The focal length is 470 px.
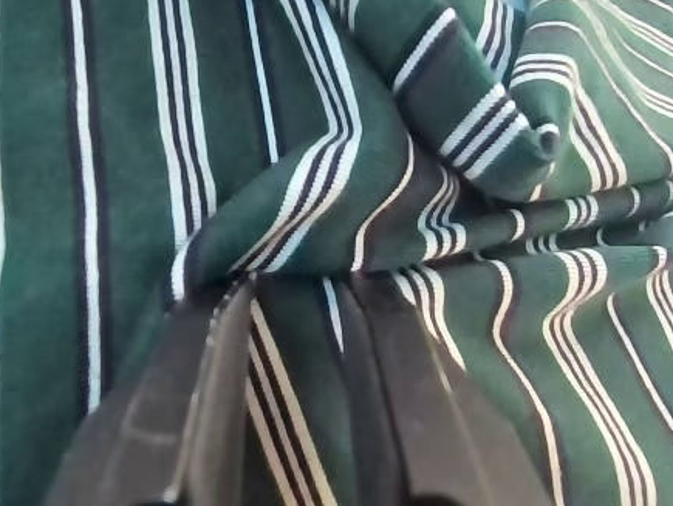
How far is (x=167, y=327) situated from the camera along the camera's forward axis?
70 millimetres

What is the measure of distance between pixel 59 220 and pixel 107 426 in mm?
52

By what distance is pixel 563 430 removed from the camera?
4.73 inches

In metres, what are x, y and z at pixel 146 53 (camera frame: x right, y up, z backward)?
(-0.045, 0.047, -0.108)

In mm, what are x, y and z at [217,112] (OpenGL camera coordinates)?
(-28, 33, -111)

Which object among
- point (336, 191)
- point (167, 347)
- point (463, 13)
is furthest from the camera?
point (463, 13)

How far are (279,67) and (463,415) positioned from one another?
9.1 cm

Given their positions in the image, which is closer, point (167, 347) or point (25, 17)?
point (167, 347)

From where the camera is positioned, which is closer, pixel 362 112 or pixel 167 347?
pixel 167 347

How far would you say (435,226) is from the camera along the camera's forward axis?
0.376ft

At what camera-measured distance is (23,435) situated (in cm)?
7.9

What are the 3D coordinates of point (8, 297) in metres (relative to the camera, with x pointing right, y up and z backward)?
(-0.062, -0.008, -0.082)

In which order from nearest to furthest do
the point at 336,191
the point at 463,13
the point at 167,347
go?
the point at 167,347, the point at 336,191, the point at 463,13

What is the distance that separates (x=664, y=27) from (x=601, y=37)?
56 mm

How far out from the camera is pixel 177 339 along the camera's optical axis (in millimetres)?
67

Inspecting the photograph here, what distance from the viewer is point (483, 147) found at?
0.377 feet

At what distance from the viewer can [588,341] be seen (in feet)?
0.433

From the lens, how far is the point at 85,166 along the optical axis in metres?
0.095

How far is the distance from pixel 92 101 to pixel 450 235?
0.285ft

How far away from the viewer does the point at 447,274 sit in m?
0.114

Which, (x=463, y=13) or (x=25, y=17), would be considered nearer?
(x=25, y=17)

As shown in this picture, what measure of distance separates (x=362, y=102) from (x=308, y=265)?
4.1cm

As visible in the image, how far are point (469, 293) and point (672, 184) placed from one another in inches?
3.25
